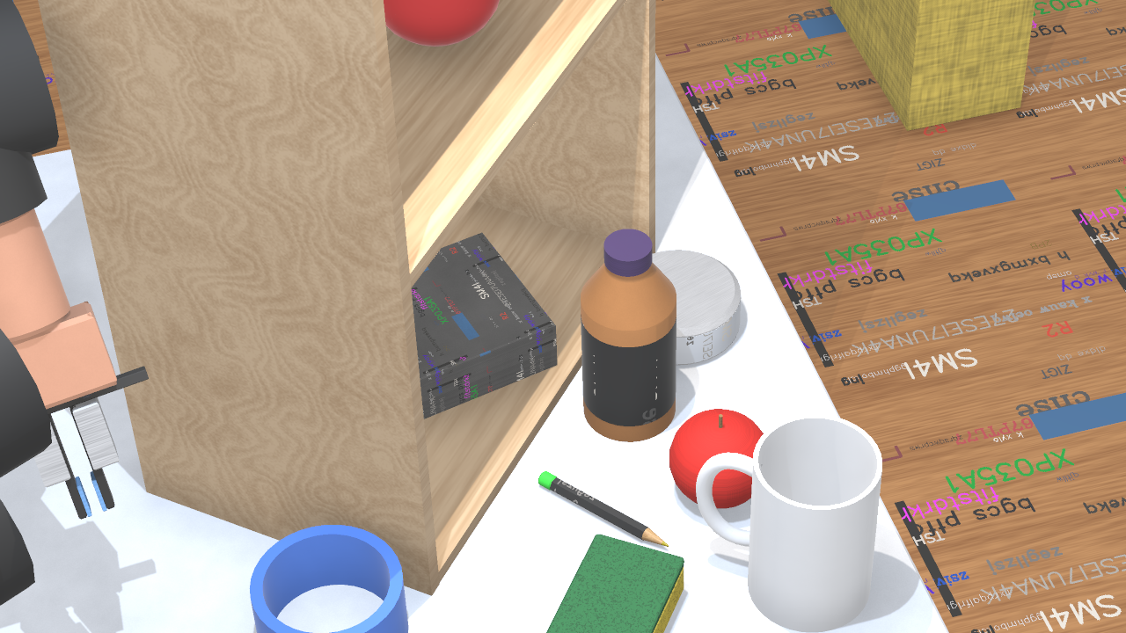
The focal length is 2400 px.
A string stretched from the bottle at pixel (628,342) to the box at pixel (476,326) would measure 0.12m.
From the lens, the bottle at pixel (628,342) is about 1.50m away.
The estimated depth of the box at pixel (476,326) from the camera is 1.58m.
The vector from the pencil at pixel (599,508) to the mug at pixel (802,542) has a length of 0.17m.
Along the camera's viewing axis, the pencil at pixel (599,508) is 1.51m out.
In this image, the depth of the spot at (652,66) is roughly 1.57m.
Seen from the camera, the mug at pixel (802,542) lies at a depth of 1.39m.
